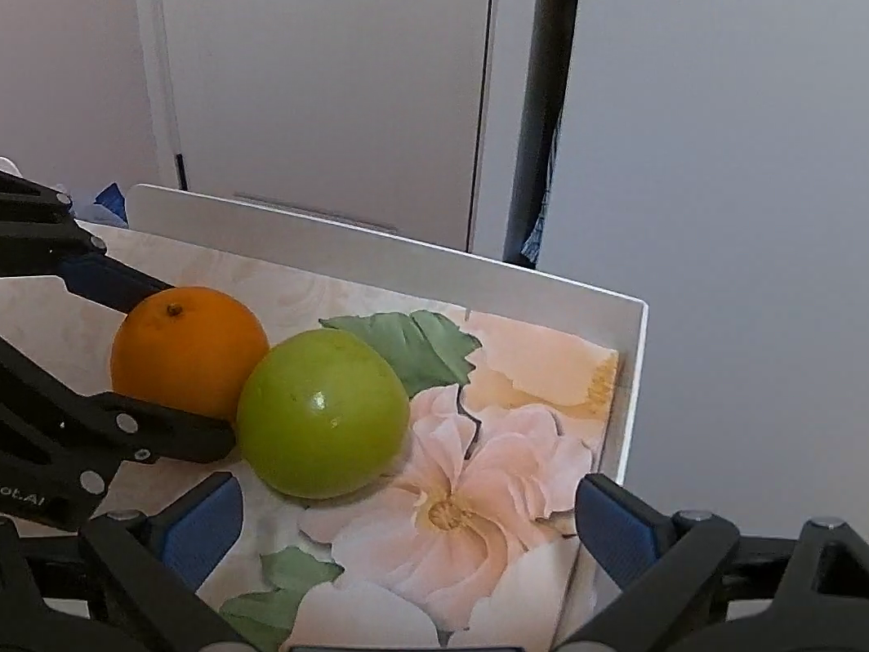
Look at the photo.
1. Taking error as where the robot ended minus where it should be, in image x increasing rightward: if it should be at the orange located at (184, 349) but ended at the green apple, is the error negative or positive?
Positive
2. If a robot told to pick up whichever of the orange located at (184, 349) or the green apple is on the right grabbed the wrong one, which did it grab?
The orange
